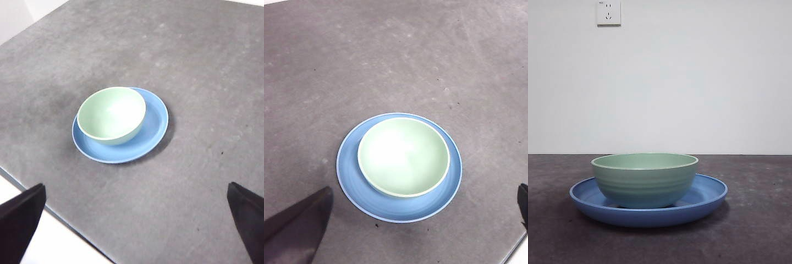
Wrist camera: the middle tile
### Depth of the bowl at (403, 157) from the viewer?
43.3 centimetres.

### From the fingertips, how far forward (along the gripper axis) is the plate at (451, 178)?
25.6 centimetres.

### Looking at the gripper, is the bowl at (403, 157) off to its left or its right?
Left.

